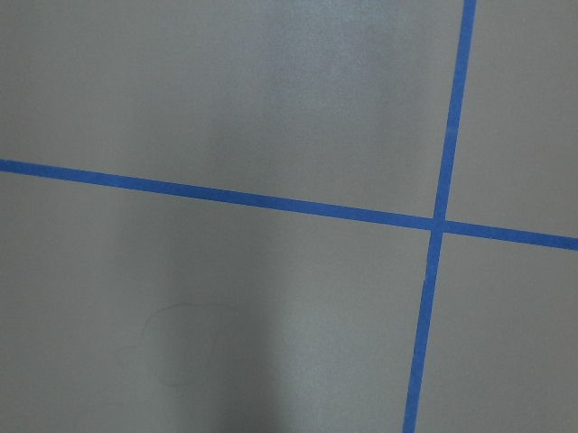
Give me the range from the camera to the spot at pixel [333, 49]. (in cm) 34.1 cm.
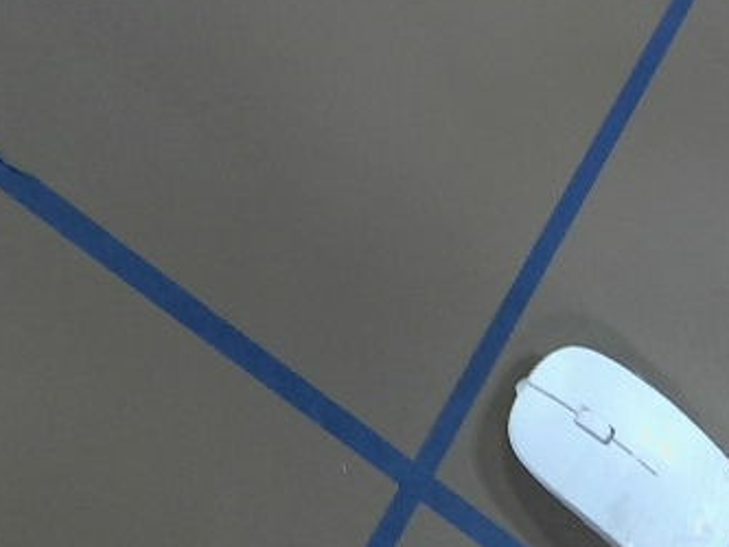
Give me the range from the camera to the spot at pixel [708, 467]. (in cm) 40.3 cm.
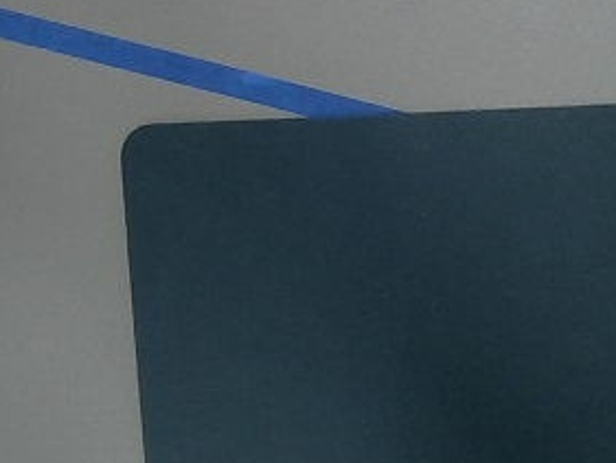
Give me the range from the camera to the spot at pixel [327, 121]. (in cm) 34.9 cm.
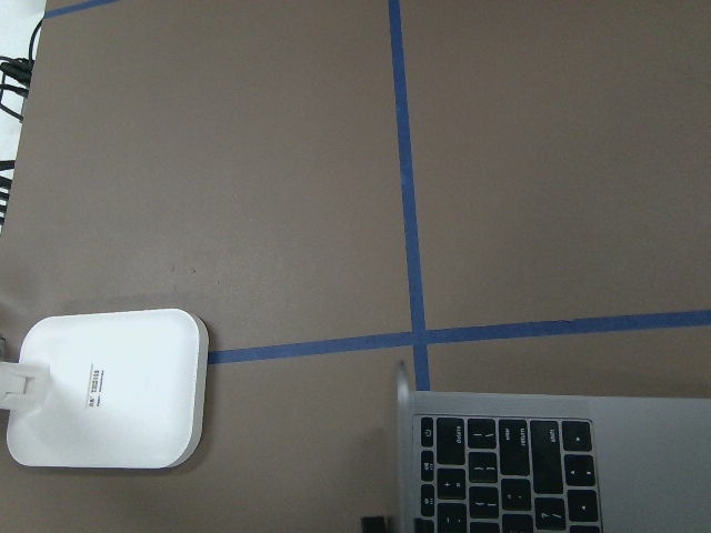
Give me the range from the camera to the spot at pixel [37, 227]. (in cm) 49.6 cm.
